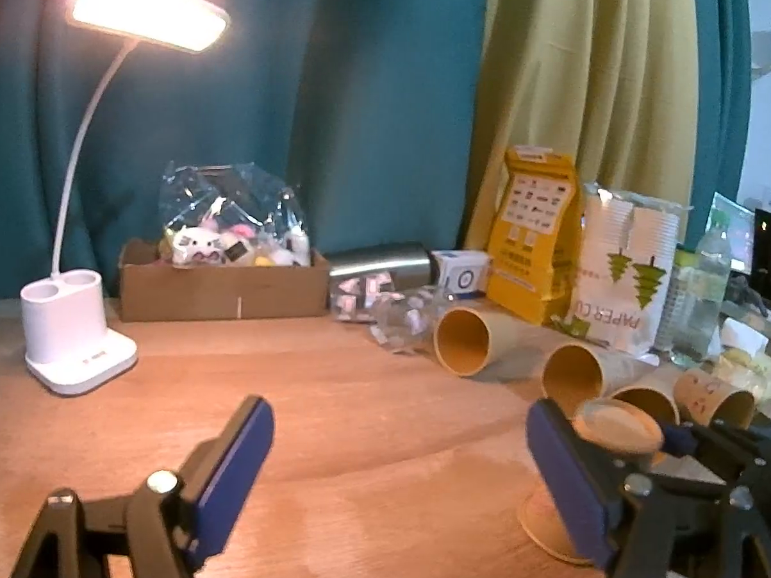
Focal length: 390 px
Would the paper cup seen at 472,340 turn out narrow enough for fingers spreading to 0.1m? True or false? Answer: True.
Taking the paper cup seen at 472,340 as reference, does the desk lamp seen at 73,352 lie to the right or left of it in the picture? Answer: left
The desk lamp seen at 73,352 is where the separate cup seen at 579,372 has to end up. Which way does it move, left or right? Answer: left
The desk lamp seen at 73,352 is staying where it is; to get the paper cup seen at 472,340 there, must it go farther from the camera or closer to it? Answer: closer
